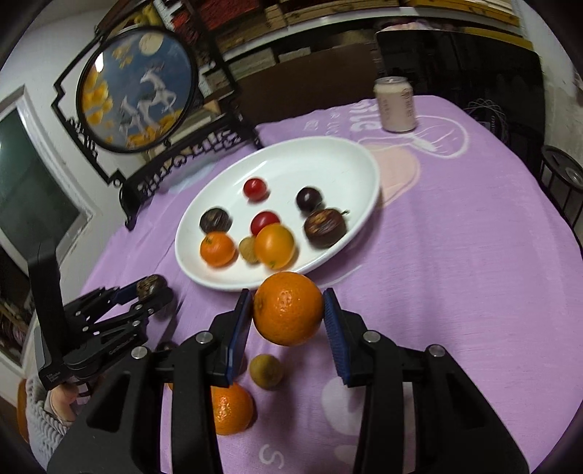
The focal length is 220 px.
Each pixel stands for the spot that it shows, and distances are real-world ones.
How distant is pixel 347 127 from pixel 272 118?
2.625ft

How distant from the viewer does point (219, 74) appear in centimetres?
92.7

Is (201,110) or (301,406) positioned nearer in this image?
(301,406)

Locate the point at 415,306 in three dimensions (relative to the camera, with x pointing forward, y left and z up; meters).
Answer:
(0.140, -0.092, -0.050)

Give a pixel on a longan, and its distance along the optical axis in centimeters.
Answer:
[266,370], 13.4 centimeters

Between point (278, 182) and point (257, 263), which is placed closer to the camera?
point (257, 263)

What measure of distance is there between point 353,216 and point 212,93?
1196 mm

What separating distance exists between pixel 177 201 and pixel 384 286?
43.4 cm

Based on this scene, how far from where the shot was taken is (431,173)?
0.717 feet

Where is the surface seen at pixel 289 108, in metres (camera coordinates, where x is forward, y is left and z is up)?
(0.987, -0.001, 0.644)

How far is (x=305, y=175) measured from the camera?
0.300 meters

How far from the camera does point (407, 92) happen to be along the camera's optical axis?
10.15 inches

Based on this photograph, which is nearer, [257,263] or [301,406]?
[301,406]

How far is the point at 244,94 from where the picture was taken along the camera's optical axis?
3.188 feet

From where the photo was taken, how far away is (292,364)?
0.148 metres

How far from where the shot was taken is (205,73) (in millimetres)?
919

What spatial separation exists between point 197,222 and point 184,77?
32.7 cm

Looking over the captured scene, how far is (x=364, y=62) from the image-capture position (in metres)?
0.731
